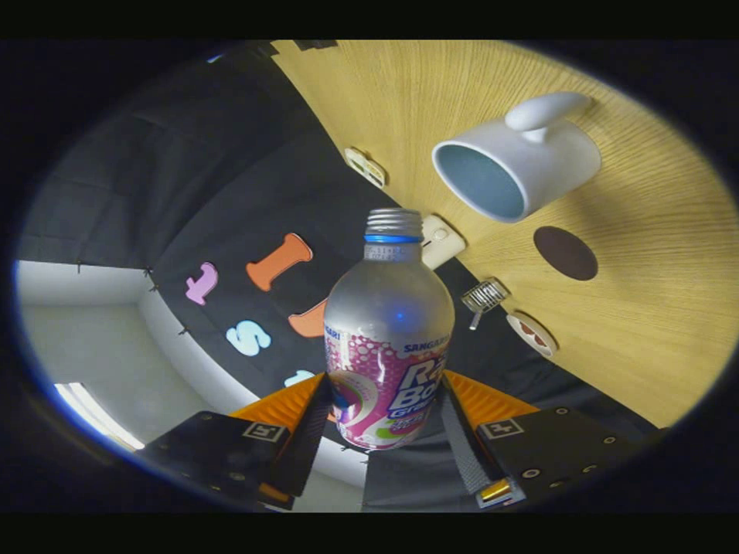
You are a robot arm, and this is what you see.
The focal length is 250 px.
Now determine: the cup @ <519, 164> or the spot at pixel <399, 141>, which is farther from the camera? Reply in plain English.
The spot at pixel <399, 141> is further away.
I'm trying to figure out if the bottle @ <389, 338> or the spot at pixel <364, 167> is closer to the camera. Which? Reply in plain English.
I'd say the bottle @ <389, 338>.
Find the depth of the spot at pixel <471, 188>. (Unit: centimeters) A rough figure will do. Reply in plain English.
Roughly 12 cm from the viewpoint.
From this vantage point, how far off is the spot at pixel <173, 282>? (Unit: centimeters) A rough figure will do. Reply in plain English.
97 cm, roughly.
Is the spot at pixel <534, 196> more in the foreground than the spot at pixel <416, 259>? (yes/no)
Yes
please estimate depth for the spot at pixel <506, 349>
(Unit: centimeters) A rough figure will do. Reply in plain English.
92 cm.
